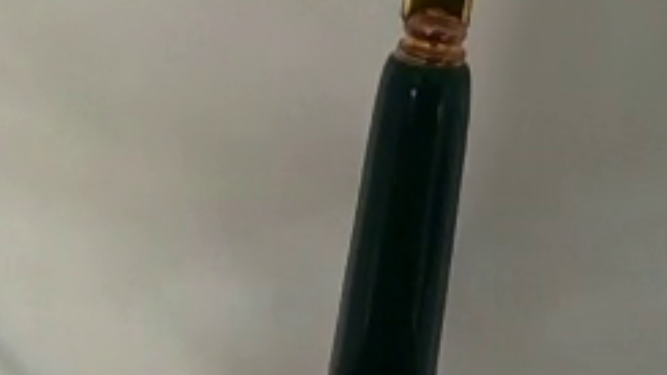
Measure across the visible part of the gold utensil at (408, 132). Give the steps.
Actual size ≈ 1.1 cm
Endpoints: (370, 127), (464, 141)
Apparent size = √((464 − 370)² + (141 − 127)²) = 95 px
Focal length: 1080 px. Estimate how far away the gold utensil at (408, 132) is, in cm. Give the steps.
Distance from the camera = focal length × actual size ÷ apparent size = 1080 × 1.1 ÷ 95 = 12.5 cm
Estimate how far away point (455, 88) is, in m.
0.121
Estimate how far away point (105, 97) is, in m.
0.163
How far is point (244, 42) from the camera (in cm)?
15.7
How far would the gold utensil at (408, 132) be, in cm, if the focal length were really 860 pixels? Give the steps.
Distance from the camera = focal length × actual size ÷ apparent size = 860 × 1.1 ÷ 95 = 10.0 cm
